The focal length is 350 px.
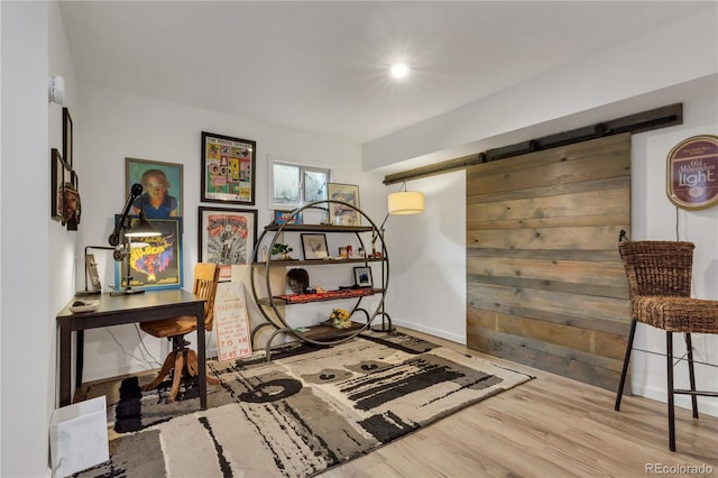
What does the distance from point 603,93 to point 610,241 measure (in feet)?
3.65

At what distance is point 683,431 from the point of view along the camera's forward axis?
210 centimetres

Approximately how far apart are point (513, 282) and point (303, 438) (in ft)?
7.85

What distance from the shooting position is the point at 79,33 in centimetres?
219

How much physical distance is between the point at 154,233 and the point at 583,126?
352 centimetres

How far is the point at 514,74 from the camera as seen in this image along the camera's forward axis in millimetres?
2723

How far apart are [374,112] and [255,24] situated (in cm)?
161

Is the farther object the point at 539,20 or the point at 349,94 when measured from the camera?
the point at 349,94

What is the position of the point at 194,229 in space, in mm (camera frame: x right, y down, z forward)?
(-1606, -93, 3375)

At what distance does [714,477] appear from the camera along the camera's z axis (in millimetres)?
1702

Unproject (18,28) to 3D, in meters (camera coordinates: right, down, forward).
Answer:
(-1.52, -0.94, 1.54)

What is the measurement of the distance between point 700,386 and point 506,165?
2218 mm

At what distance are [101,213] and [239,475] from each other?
244 cm

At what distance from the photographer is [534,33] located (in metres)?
2.20

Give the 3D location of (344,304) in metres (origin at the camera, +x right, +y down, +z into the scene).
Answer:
(-0.18, 0.85, 4.48)

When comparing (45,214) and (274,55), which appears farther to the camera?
(274,55)

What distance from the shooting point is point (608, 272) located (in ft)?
8.93

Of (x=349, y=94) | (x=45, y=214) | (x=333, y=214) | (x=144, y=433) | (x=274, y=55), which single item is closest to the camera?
(x=45, y=214)

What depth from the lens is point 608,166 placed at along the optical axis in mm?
2730

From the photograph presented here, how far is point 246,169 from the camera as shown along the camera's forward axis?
3682mm

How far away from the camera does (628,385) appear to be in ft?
8.60

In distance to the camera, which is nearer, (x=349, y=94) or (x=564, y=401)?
(x=564, y=401)

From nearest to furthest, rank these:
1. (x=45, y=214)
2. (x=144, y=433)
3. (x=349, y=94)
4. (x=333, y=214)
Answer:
1. (x=45, y=214)
2. (x=144, y=433)
3. (x=349, y=94)
4. (x=333, y=214)
